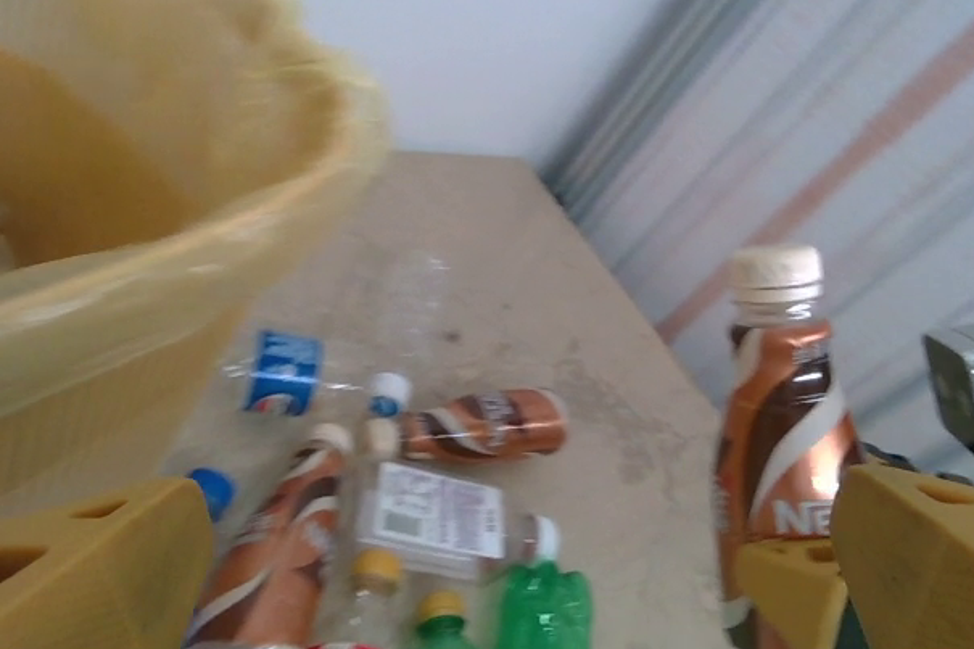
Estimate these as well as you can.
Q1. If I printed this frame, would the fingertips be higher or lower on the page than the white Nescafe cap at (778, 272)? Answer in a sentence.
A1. The fingertips are lower in the frame.

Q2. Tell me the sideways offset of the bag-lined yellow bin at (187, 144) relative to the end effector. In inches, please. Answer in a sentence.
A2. Centering the tool tip on the bag-lined yellow bin calls for a sideways translation of 5.5 inches to the left.

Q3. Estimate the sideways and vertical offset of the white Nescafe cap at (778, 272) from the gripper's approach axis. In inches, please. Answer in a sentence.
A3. To center the white Nescafe cap at (778, 272) on the tool axis, the gripper moves 3.8 inches to the right and 1.1 inches down.

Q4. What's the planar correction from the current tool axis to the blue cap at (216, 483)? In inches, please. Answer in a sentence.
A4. The in-plane displacement from the gripper axis to the blue cap at (216, 483) amounts to 6.8 inches to the left and 7.9 inches down.

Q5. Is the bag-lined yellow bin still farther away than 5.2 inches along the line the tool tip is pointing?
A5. Yes.

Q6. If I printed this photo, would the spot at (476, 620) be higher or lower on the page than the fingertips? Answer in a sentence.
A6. The spot at (476, 620) is lower in the photo.

